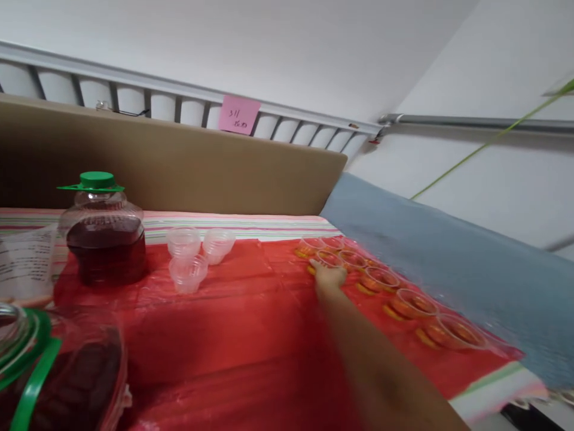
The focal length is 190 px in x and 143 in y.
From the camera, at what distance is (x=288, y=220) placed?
0.856 meters

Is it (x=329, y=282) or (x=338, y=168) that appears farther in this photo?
(x=338, y=168)

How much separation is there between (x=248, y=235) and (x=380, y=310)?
0.386 metres

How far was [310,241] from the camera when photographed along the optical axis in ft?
2.011

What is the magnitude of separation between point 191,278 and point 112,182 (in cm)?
26.8

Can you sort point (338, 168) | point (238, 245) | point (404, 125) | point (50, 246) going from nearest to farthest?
point (50, 246)
point (238, 245)
point (338, 168)
point (404, 125)

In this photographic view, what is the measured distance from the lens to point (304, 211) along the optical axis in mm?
968

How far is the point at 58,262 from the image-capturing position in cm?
25.4

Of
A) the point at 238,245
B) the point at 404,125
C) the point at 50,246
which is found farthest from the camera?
the point at 404,125

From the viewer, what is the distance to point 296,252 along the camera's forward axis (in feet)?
2.004

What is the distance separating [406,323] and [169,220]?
68.1 cm

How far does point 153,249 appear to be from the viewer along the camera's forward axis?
0.406 metres

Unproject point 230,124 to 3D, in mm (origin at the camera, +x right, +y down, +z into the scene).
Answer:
(-204, -458, 676)

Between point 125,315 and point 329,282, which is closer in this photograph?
point 125,315

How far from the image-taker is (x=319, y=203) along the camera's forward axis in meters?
0.971

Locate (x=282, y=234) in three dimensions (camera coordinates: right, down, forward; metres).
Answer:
(-0.017, 0.090, 0.680)

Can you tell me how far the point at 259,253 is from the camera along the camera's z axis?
0.538 metres

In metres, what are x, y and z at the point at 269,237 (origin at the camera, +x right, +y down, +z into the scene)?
(-0.058, 0.095, 0.635)

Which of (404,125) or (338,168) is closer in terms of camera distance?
(338,168)

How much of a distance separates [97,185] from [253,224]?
21.35 inches

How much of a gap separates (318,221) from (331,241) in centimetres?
26.5

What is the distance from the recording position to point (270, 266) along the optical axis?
1.690 feet

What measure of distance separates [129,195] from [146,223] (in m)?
0.245
